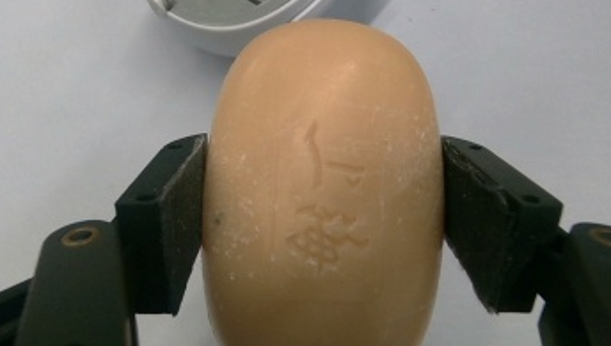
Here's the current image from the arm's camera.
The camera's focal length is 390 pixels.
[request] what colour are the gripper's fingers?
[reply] black
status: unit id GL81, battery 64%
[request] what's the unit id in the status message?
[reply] GL81
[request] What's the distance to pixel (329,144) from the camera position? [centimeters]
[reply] 8.5
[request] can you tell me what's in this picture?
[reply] a tan, rounded bar with characters carved into it sits between two black gripper fingers, with part of a white and grey object behind it on a pale surface.
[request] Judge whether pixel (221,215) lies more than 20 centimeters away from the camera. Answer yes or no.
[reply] no
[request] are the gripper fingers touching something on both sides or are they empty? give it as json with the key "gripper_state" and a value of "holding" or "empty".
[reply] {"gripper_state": "holding"}
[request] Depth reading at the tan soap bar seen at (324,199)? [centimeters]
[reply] 8.3
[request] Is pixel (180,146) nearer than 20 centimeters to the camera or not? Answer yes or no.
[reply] yes
